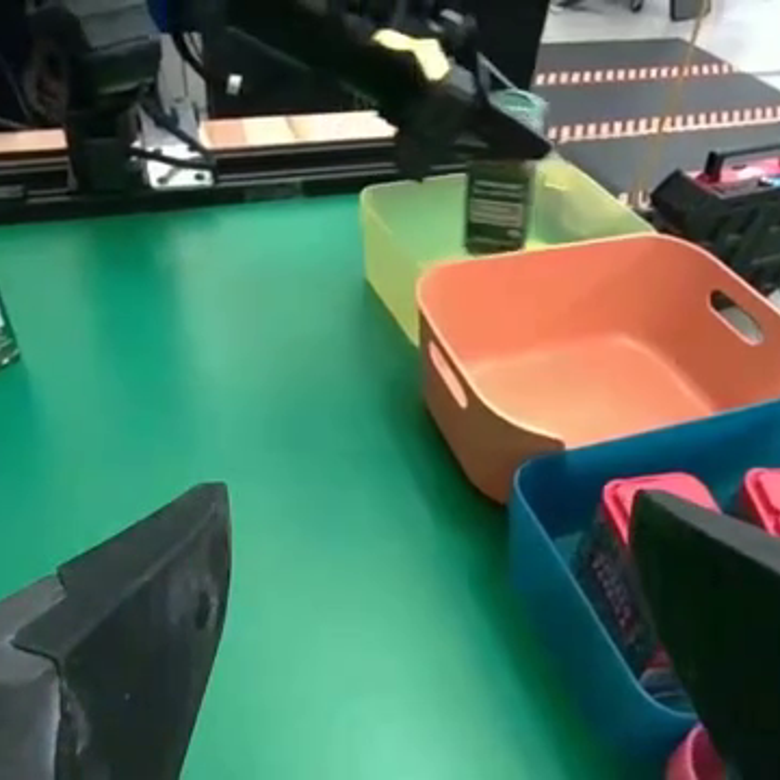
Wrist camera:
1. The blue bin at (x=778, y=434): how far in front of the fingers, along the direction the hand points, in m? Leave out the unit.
0.255
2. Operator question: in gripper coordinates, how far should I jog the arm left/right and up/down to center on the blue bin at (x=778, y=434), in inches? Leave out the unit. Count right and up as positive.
[8.4, -3.9]
